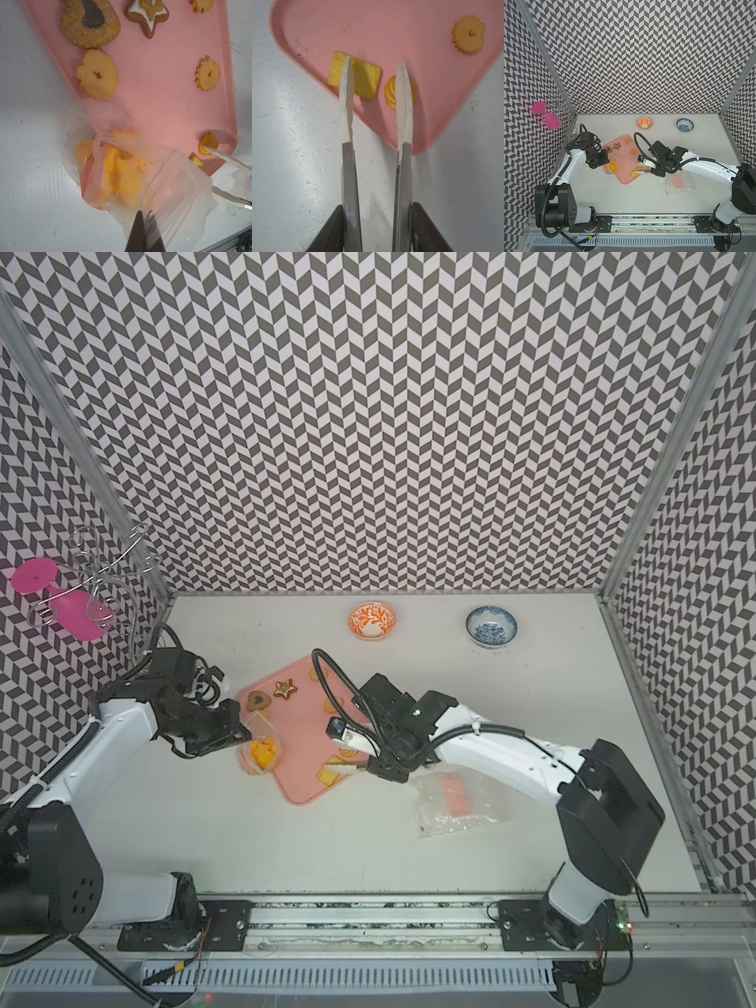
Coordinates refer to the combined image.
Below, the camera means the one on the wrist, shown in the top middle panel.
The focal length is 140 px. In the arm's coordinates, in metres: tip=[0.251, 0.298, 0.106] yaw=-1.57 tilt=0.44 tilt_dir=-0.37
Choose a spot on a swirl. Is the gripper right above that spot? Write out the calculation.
Swirl: at (389, 91)
Spot straight below the gripper: (360, 169)
Error right in the image ~ 0.032 m
Error up in the image ~ 0.090 m
Image right, in the arm's axes = (cos(yaw), sin(yaw)) = (cos(-1.57), sin(-1.57)) = (0.001, -1.000)
Image up, in the arm's axes = (-sin(yaw), cos(yaw)) = (1.000, 0.001)
Move = error right * image right + error up * image up = 0.032 * (0.001, -1.000) + 0.090 * (1.000, 0.001) = (0.090, -0.032) m
Goal = tip + move = (0.251, 0.298) + (0.090, -0.032) = (0.341, 0.266) m
Distance to move = sqrt(0.090**2 + (-0.032)**2) = 0.096 m
Lined up (within 0.02 m)? 0.096 >= 0.02, so no
